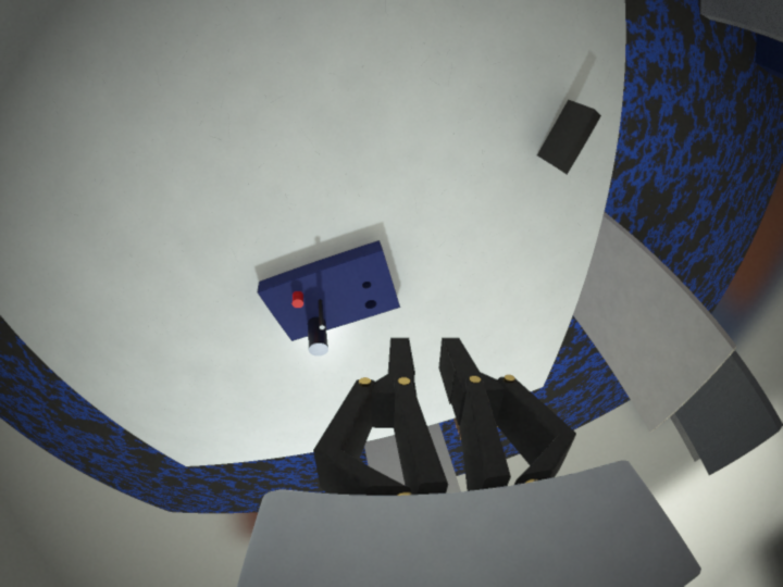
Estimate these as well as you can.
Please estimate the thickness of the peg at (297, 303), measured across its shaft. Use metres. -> Approx. 0.01 m.
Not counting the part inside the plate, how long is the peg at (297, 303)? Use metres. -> Approx. 0.01 m.
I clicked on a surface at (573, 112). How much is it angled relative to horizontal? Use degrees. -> Approx. 90°.
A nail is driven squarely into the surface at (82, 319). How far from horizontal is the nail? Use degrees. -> Approx. 90°.
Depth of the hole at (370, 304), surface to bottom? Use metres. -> Approx. 0.01 m.
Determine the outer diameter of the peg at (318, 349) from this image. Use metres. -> Approx. 0.02 m.
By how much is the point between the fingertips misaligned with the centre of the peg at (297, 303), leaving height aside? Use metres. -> Approx. 0.09 m.
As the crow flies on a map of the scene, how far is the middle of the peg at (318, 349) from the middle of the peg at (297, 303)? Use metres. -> Approx. 0.04 m.
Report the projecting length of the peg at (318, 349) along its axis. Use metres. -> Approx. 0.03 m.
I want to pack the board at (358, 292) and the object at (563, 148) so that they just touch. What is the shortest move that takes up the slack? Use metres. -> Approx. 0.16 m.
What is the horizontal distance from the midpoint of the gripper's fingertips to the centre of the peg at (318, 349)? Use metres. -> Approx. 0.11 m.
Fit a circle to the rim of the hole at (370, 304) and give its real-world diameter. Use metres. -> Approx. 0.01 m.
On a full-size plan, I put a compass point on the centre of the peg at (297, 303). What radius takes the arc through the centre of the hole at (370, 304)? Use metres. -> Approx. 0.07 m.
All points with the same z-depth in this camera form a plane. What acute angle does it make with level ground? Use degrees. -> Approx. 44°.
